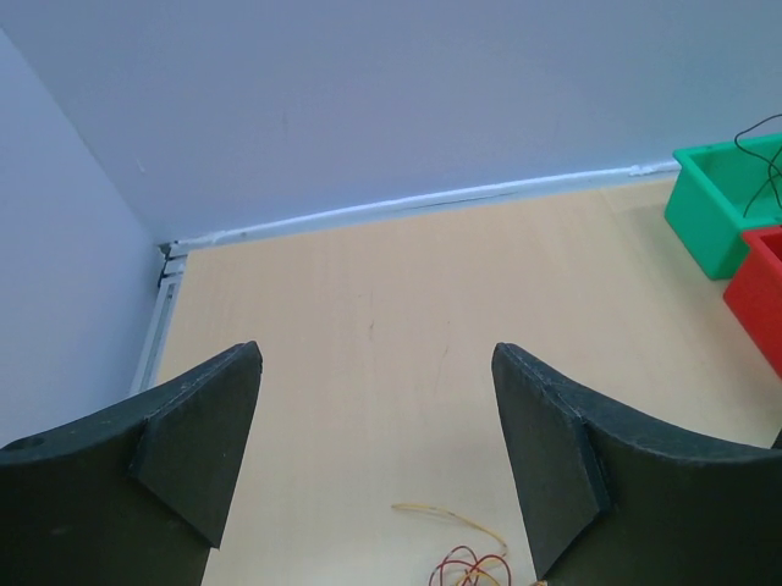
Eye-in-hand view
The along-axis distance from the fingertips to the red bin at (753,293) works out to 7.0 inches.
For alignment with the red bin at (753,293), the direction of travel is right.
